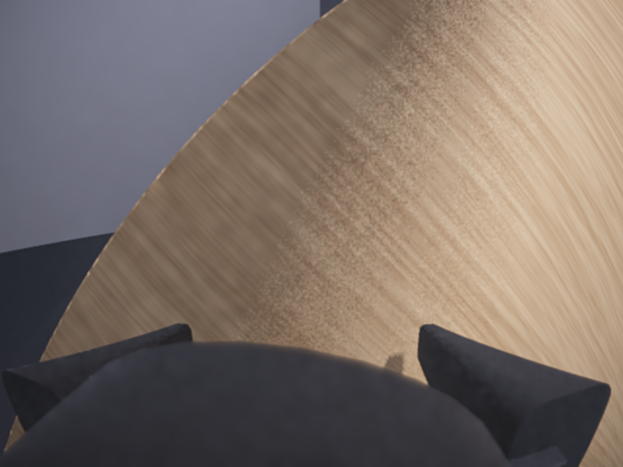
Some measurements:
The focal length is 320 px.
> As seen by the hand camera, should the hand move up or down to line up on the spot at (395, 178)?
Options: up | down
up
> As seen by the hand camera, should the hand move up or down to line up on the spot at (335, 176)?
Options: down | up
up
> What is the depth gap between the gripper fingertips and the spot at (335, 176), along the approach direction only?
0.6 inches.
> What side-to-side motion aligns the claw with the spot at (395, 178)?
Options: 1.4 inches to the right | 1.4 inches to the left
1.4 inches to the right
